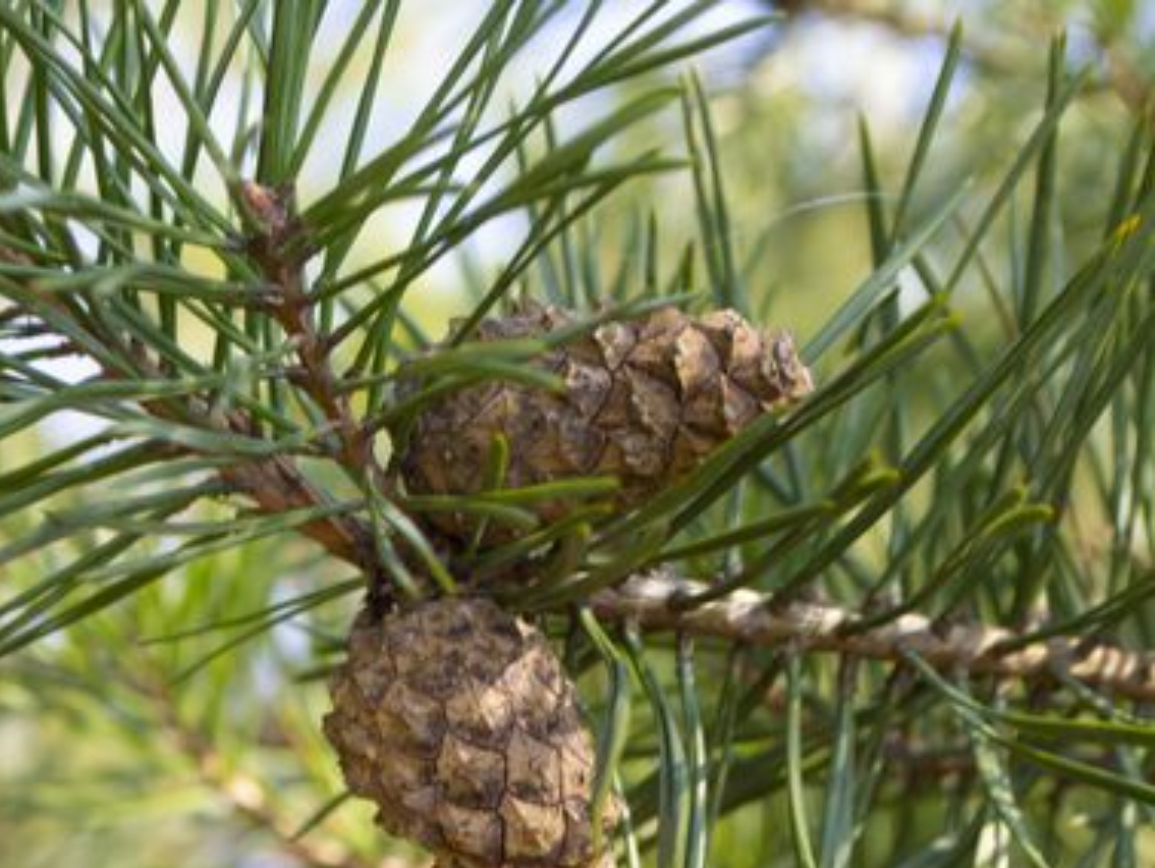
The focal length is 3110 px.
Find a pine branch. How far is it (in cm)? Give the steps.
Position in the image: (300, 316)
Opposite edges: (255, 184), (359, 478)
Span in the image = √((359 − 255)² + (478 − 184)²) = 312 px
Actual span ≈ 3.4 cm
Depth = focal length × actual span / span in the image = 3110 × 3.4 / 312 = 33.9 cm
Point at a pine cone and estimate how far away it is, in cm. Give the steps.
Position in the image: (606, 408)
Opposite edges: (401, 463), (795, 356)
Span in the image = √((795 − 401)² + (463 − 356)²) = 408 px
Actual span ≈ 4.6 cm
Depth = focal length × actual span / span in the image = 3110 × 4.6 / 408 = 35.1 cm
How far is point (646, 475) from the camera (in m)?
0.356
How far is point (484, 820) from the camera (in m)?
0.347
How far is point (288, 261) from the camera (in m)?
0.341
